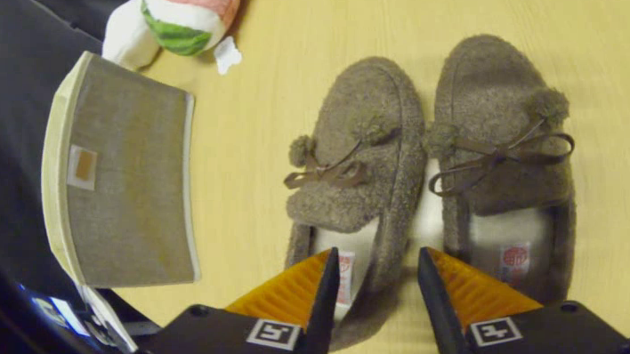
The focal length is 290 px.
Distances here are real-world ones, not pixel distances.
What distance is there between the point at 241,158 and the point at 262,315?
0.23 meters

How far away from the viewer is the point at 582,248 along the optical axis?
133 millimetres

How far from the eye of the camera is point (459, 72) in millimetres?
153

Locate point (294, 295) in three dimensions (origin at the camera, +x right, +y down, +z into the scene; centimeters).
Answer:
(-1.2, 5.6, 10.9)

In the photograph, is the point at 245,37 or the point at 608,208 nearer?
the point at 608,208

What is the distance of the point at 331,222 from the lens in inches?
6.29

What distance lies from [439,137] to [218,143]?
0.824 feet

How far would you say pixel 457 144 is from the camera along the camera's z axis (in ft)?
0.45

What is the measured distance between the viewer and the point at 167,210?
11.97 inches

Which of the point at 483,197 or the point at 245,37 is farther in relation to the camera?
the point at 245,37

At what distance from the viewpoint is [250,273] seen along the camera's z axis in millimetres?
286

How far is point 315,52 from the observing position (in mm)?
267

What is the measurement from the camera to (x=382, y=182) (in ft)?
0.52

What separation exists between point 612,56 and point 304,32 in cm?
31.8

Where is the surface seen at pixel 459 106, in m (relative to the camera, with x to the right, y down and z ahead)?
(0.084, -0.046, 0.148)

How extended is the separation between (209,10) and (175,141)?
18.3 cm

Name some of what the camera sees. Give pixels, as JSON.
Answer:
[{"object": "grey fabric storage box", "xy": [120, 184]}]
